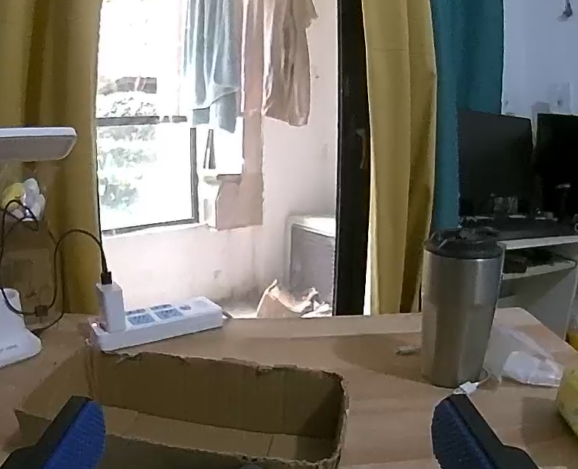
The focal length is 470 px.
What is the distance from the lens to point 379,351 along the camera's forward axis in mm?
581

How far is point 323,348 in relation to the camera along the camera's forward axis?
0.593m

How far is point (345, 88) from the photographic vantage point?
136.8cm

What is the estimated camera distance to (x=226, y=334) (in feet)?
2.085

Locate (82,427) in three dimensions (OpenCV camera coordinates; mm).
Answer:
(-48, 45, 95)

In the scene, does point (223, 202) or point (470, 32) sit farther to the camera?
point (223, 202)

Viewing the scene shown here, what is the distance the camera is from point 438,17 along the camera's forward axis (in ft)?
3.794

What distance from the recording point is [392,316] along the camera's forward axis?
69.6cm

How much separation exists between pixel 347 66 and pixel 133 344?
1.077 m

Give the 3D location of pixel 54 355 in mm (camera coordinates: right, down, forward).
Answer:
(-308, 156, 545)

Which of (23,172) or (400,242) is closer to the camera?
(23,172)

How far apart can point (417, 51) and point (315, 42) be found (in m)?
0.804

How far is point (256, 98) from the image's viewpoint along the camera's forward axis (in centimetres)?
197.7

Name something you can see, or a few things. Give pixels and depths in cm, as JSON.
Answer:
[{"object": "white power strip", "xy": [161, 321], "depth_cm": 61.5}, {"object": "tall steel lidded tumbler", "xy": [460, 305], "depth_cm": 45.8}, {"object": "balcony door", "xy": [350, 90], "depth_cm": 136.9}]

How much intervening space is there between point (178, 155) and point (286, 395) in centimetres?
236.2

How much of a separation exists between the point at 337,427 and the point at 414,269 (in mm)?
916

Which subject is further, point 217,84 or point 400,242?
point 217,84

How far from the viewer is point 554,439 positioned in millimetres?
364
